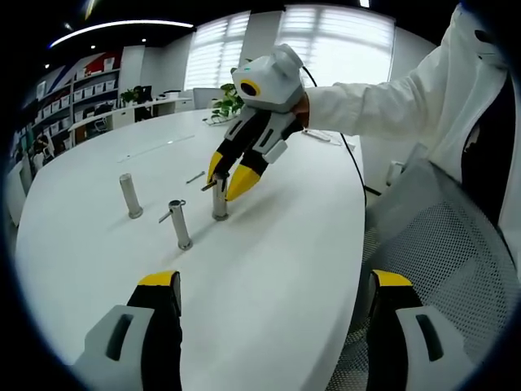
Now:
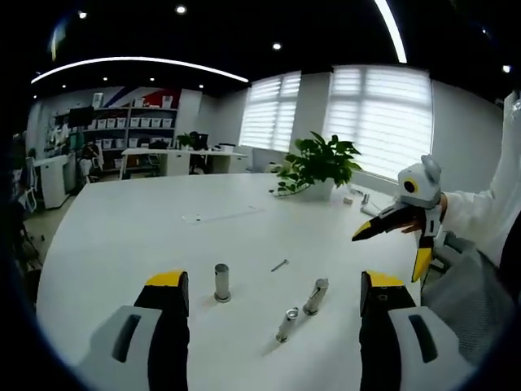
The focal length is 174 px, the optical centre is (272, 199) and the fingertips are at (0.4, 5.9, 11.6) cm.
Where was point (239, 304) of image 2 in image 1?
[150, 217]
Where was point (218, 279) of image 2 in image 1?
[125, 193]
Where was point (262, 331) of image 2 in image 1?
[168, 239]
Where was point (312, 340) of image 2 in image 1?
[219, 247]
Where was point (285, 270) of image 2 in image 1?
[201, 180]
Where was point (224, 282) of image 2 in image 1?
[131, 193]
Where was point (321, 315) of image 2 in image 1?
[232, 221]
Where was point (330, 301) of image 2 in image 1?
[244, 207]
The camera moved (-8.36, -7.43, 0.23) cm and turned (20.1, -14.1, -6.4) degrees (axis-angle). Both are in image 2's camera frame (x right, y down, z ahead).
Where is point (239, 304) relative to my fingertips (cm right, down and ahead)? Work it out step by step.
In image 1: (150, 217)
Lens distortion: too large to triangulate
Estimated depth ≈ 22.8 cm
Right of the camera ≈ -5.0 cm
Down from the camera ≈ 16.1 cm
From the fingertips = (right, down, depth) − fingertips = (-5.0, 16.1, 22.8) − (0.4, 5.9, 11.6) = (-5.4, 10.2, 11.2) cm
Between the fingers? no
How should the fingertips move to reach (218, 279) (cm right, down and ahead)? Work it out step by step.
In image 1: (125, 193)
Lens distortion: too large to triangulate
Estimated depth ≈ 21.4 cm
Right of the camera ≈ -7.4 cm
Down from the camera ≈ 11.1 cm
From the fingertips = (right, down, depth) − fingertips = (-7.4, 11.1, 21.4) − (0.4, 5.9, 11.6) = (-7.8, 5.2, 9.8) cm
Between the fingers? no
